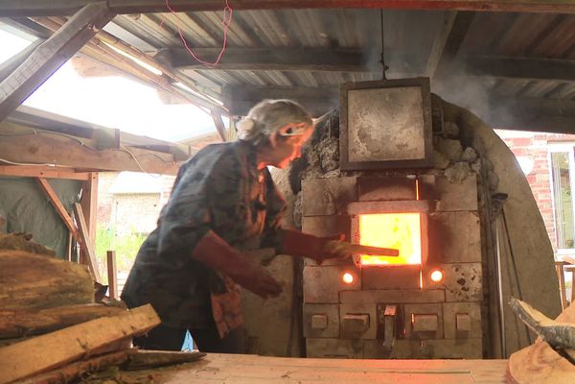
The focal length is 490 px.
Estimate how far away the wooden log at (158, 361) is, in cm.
162.5
